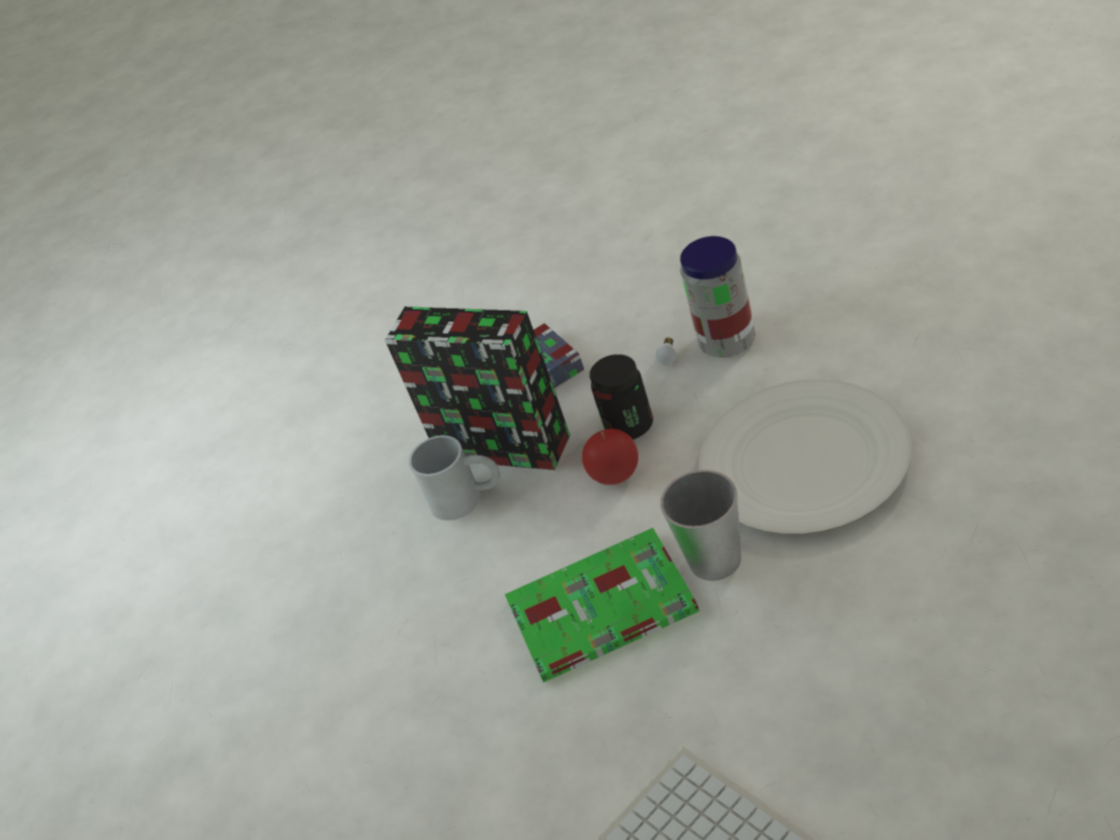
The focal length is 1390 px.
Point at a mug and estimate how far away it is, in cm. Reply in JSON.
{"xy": [453, 483], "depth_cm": 163.9}
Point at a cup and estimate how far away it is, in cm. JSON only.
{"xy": [701, 507], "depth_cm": 151.9}
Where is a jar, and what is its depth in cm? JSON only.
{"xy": [717, 296], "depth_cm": 168.6}
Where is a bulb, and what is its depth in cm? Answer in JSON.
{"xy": [665, 353], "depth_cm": 175.9}
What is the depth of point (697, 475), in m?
1.493
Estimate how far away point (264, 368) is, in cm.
198.7
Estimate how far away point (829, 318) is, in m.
1.764
